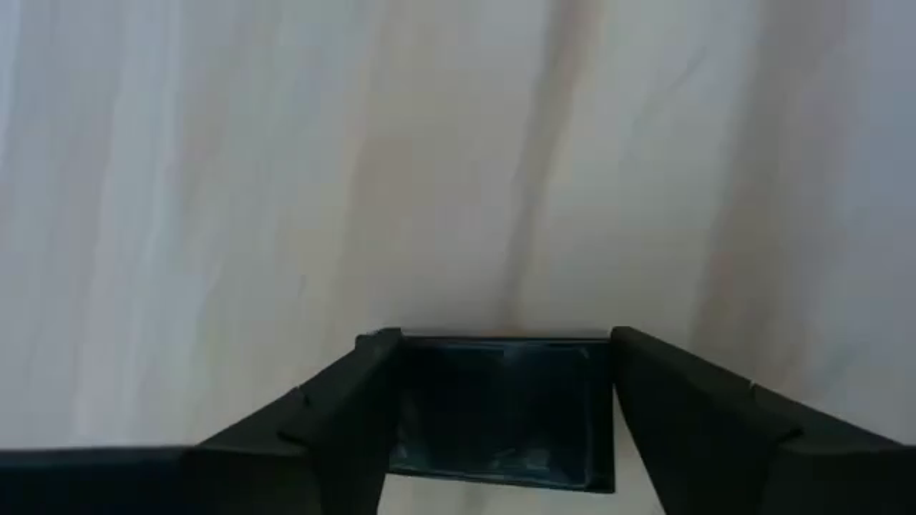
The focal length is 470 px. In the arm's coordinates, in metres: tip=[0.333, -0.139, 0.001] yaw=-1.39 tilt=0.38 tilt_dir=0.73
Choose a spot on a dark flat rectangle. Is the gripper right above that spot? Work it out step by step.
Dark flat rectangle: pixel (493, 415)
Where the gripper would land: (504, 343)
Gap right in the image ≈ -0.002 m
Gap up in the image ≈ -0.017 m
Image right, in the arm's axes = (cos(yaw), sin(yaw)) = (cos(-1.39), sin(-1.39)) = (0.180, -0.984)
Image up, in the arm's axes = (-sin(yaw), cos(yaw)) = (0.984, 0.180)
Move = gap right * image right + gap up * image up = -0.002 * (0.180, -0.984) + (-0.017) * (0.984, 0.180) = (-0.017, -0.001) m
Target = tip + move = (0.333, -0.139) + (-0.017, -0.001) = (0.316, -0.140) m
Distance to move = sqrt((-0.017)^2 + (-0.001)^2) = 0.017 m
Lined up (within 0.02 m)? 0.017 < 0.02, so yes
